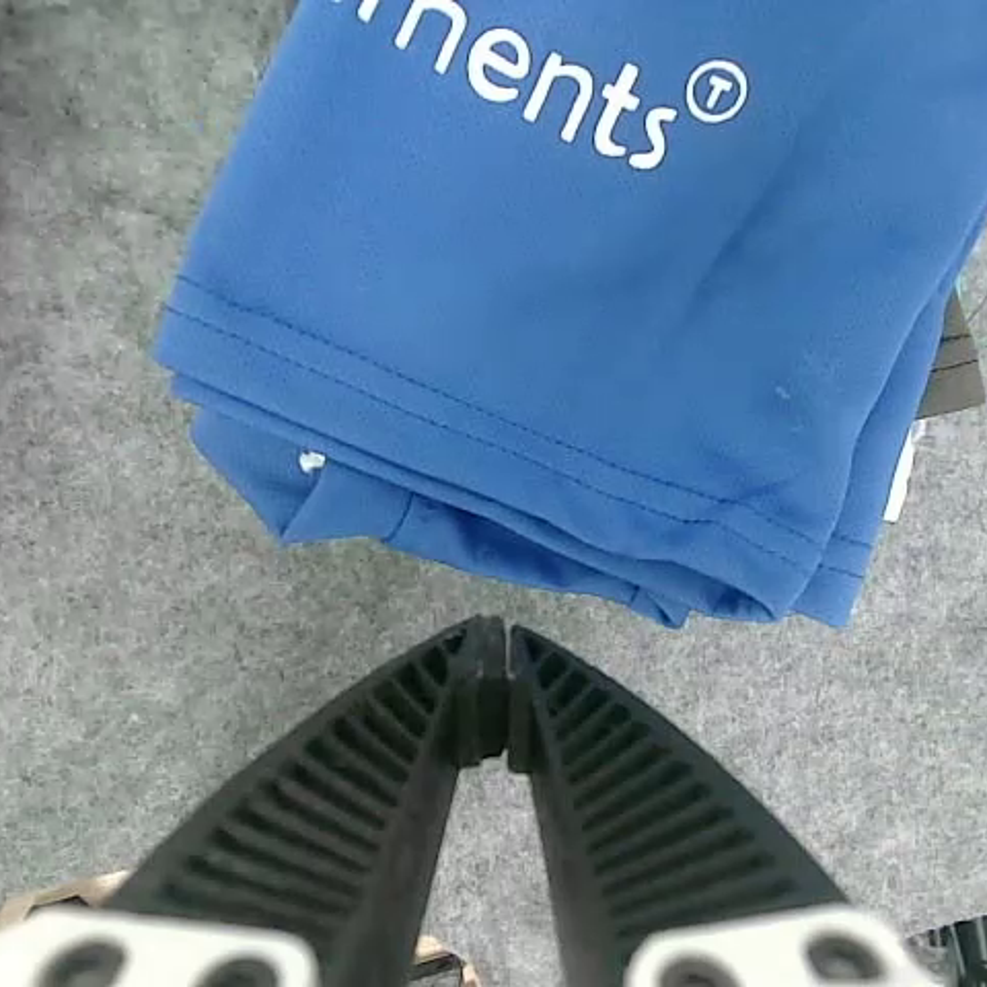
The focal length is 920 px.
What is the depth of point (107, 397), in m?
0.248
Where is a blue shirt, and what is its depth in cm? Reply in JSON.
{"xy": [630, 311], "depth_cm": 19.4}
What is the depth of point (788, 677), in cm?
29.5
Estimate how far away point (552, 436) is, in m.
0.192
